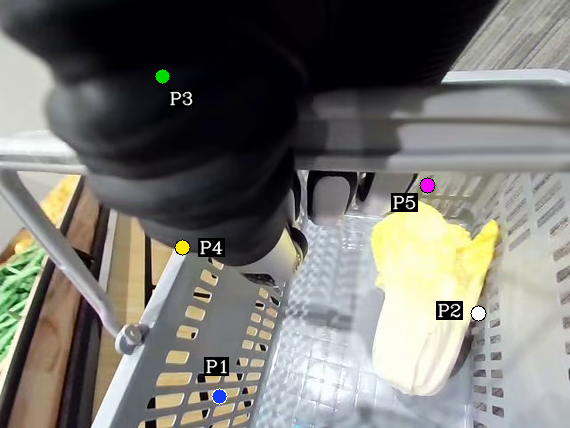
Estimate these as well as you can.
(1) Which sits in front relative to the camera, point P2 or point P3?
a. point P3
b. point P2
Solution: a.
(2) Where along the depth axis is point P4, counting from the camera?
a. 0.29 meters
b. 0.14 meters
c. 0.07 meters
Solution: c.
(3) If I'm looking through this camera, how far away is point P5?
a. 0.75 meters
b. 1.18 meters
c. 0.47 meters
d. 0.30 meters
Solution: d.
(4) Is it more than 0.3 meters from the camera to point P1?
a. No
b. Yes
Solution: a.
